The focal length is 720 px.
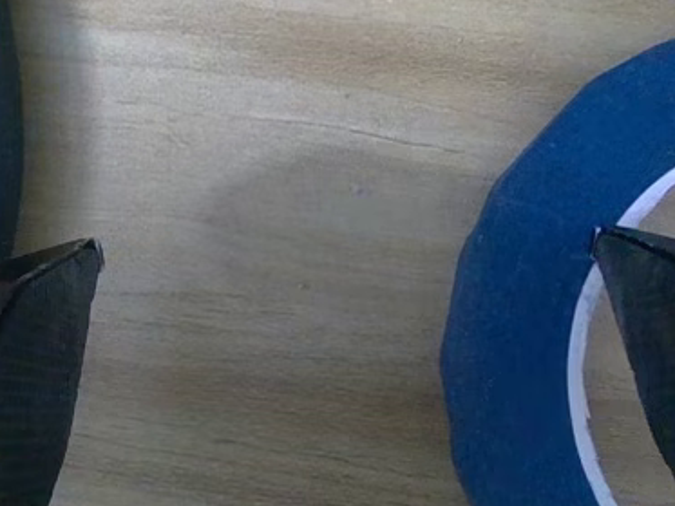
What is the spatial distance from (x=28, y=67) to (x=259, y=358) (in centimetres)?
6.6

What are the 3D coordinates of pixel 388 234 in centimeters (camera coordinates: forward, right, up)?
(12.0, 0.8, 0.3)

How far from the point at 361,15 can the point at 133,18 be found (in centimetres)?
4.0

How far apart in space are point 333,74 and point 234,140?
2.0 cm

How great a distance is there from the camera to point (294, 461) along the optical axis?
0.388 feet

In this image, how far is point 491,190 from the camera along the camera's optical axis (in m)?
0.117

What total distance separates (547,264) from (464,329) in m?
0.016

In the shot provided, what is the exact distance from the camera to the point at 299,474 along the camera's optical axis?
118 mm

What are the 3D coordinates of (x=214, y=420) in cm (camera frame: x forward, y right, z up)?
(11.9, -2.0, -2.8)

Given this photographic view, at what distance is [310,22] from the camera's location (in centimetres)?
12.1

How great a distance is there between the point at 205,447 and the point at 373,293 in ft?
0.123

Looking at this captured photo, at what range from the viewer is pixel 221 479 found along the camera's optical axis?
0.389ft

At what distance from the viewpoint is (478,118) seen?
12.0cm

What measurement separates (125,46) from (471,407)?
3.28 inches

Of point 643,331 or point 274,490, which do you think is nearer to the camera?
point 643,331

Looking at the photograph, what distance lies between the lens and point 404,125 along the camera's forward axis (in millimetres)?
120

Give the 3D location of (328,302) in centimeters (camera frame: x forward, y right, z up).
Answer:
(11.9, -0.2, -0.8)

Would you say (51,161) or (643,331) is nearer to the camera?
(643,331)

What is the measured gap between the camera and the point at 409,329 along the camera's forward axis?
119 mm

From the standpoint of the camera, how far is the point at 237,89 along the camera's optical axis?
121mm

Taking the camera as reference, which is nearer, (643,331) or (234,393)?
(643,331)
